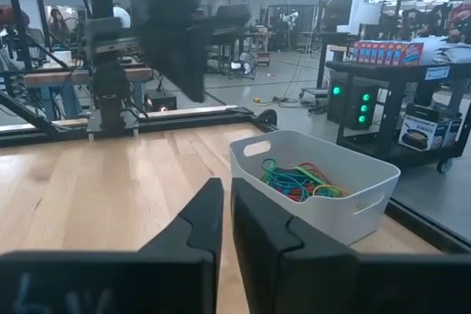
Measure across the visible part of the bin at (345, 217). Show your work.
Actual size ≈ 21.6 cm
Edge pixels: (230, 145), (384, 211)
Size in pixels = √((384 − 230)² + (211 − 145)²) = 168 px
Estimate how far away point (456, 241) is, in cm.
32.8
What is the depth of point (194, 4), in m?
0.309
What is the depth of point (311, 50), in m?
4.257
